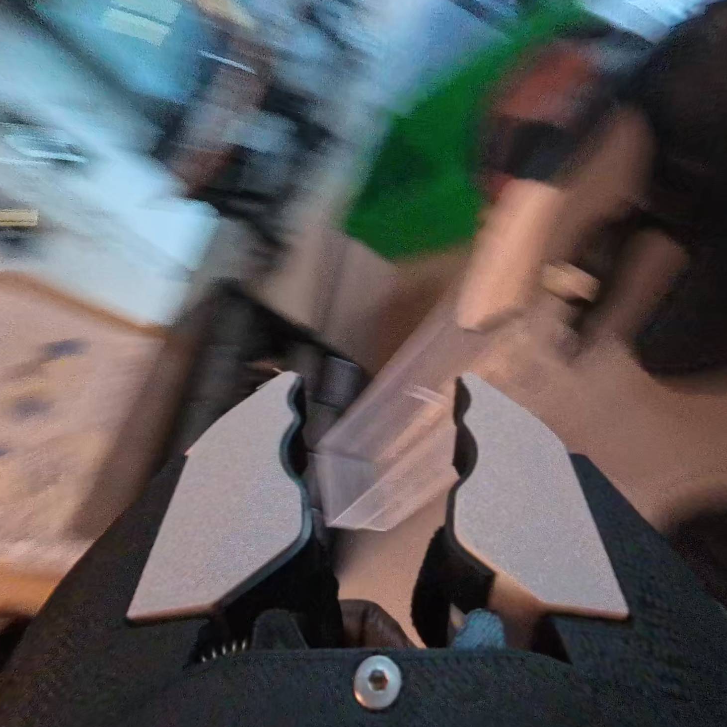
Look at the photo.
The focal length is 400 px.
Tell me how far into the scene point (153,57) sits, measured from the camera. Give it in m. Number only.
4.92
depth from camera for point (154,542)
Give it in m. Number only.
0.07
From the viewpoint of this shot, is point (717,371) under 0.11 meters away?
nope
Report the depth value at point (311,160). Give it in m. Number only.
3.56
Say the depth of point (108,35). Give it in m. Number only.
4.65
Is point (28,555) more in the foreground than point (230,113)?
yep
